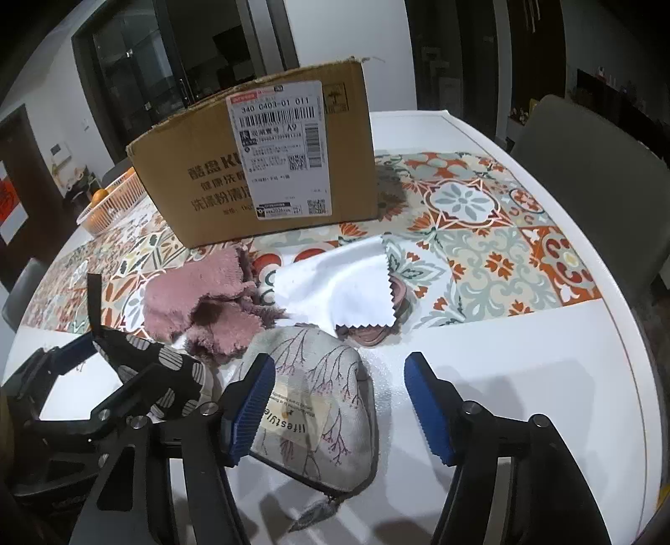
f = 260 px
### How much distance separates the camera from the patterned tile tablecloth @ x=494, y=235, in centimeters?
20.4 centimeters

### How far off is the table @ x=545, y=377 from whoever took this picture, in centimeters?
12.0 centimeters

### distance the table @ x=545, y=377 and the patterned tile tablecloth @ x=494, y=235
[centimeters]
13.6 centimeters

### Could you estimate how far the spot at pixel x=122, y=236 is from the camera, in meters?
0.373 meters

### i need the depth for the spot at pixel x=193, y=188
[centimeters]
20.2 centimeters

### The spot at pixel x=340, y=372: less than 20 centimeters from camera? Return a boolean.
True

